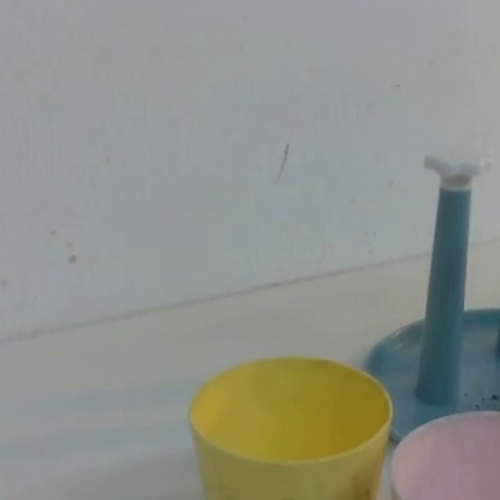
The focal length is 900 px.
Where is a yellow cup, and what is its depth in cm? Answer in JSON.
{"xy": [291, 431], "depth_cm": 38.9}
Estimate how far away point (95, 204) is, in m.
0.555
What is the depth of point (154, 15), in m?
0.519
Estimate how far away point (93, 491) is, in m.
0.436
